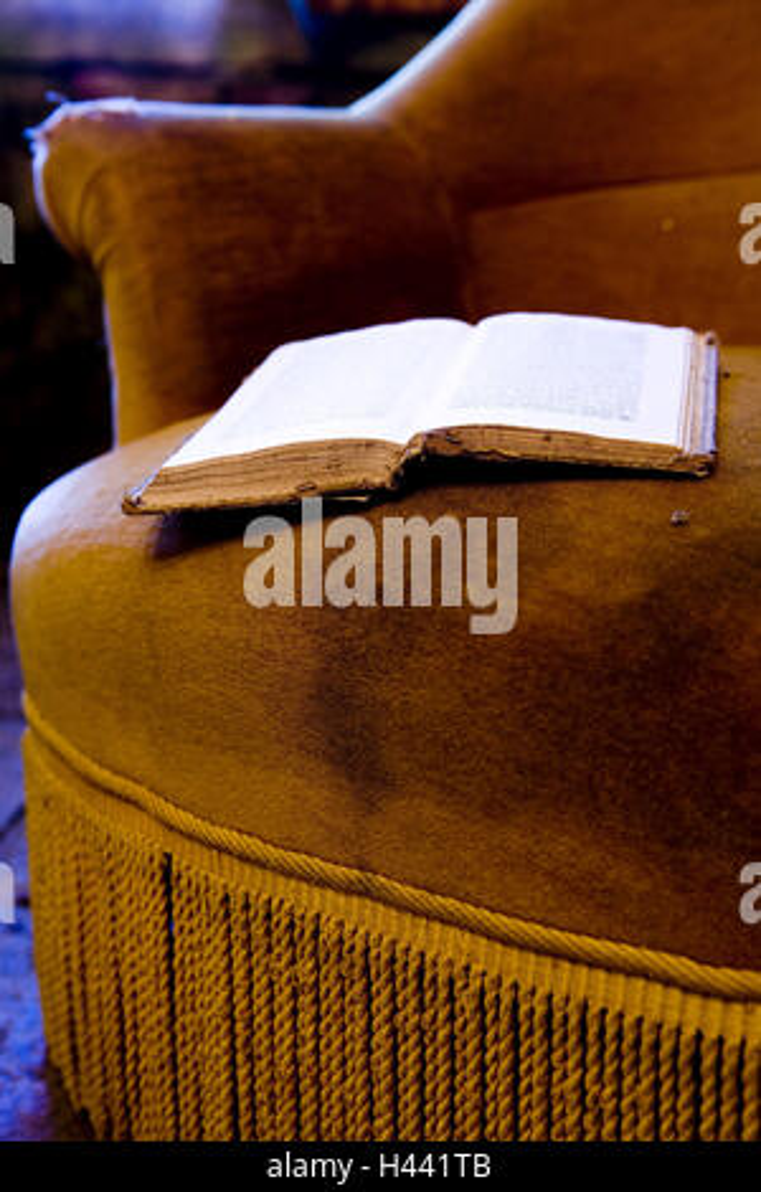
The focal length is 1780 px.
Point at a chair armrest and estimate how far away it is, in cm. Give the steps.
Location: (237, 237)
Edges: (59, 237), (450, 237)
Size in pixels = 450 - 59 = 391 px
Actual size ~ 21.6 cm
Depth = focal length * actual size / size in pixels = 1780 * 21.6 / 391 = 98.3 cm
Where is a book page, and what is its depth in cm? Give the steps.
Location: (333, 391)
Edges: (166, 465), (470, 336)
Size in pixels = sqrt((470 - 166)**2 + (465 - 336)**2) = 330 px
Actual size ~ 14.3 cm
Depth = focal length * actual size / size in pixels = 1780 * 14.3 / 330 = 77.1 cm
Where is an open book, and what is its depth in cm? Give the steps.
Location: (450, 407)
Edges: (125, 498), (714, 371)
Size in pixels = sqrt((714 - 125)**2 + (498 - 371)**2) = 603 px
Actual size ~ 24.7 cm
Depth = focal length * actual size / size in pixels = 1780 * 24.7 / 603 = 72.9 cm
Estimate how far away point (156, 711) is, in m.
0.74
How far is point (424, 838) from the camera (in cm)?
67.8
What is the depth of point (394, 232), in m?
1.07
